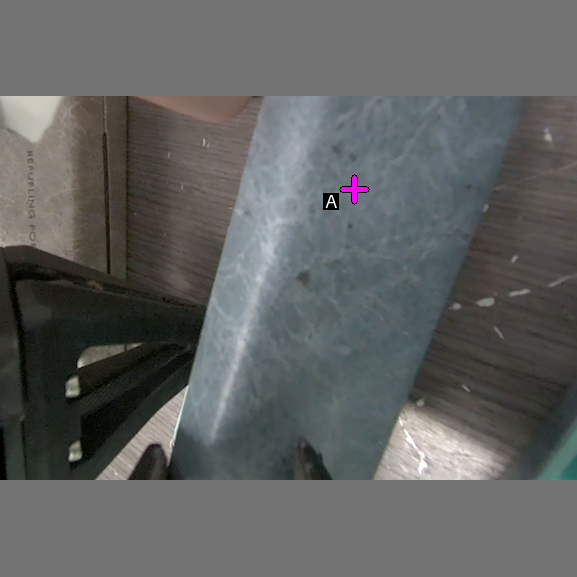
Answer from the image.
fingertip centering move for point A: 0.021 m to the right / 0.062 m up
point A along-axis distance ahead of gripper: 0.008 m
